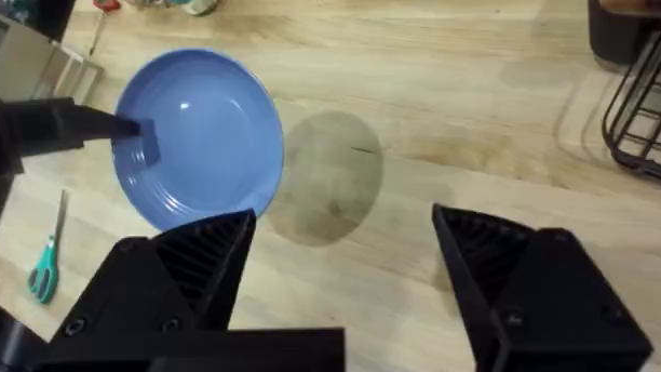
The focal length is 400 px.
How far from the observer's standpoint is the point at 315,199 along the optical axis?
0.528 metres

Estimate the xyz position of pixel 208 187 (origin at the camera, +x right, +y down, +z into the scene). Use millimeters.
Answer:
(-122, 2, 400)

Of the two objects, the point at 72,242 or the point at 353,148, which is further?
the point at 72,242

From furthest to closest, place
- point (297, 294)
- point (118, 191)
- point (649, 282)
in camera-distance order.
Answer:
point (118, 191) > point (297, 294) > point (649, 282)

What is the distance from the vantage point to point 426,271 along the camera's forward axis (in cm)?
44.6

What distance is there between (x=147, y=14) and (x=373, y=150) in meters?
0.581

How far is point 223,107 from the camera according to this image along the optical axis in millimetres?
378

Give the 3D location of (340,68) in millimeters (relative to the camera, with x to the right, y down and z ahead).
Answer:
(14, -164, 549)

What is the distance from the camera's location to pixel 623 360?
0.341ft

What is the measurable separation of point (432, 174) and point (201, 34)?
19.34 inches

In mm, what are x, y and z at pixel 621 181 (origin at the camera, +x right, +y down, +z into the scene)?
(282, -5, 376)

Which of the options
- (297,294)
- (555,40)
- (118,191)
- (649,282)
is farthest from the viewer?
(118,191)

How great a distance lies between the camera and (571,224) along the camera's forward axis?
1.275 ft

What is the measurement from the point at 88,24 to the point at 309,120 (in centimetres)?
65.5

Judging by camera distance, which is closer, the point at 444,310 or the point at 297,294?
the point at 444,310

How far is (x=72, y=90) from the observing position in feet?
2.635

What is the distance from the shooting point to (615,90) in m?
0.392

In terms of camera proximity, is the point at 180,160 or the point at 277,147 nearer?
the point at 277,147

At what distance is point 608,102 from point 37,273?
961 mm

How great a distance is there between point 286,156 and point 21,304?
65.4cm

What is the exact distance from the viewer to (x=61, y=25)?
0.927 metres

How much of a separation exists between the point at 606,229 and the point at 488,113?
16.7cm

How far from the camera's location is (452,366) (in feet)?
1.365
